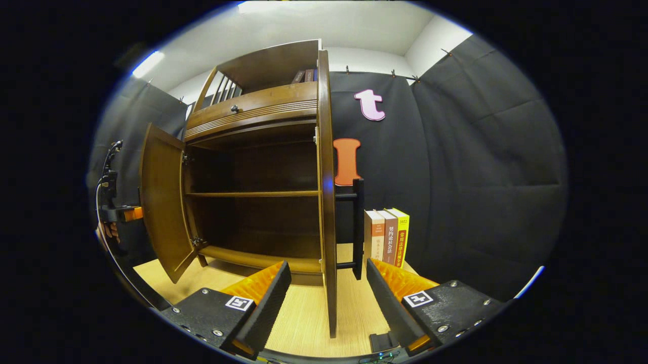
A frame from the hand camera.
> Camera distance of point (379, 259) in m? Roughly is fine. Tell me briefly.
Maybe 0.47 metres.
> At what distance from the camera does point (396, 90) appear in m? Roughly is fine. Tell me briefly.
Its depth is about 0.95 metres.
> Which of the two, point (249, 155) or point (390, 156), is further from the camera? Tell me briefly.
Point (390, 156) is deeper.
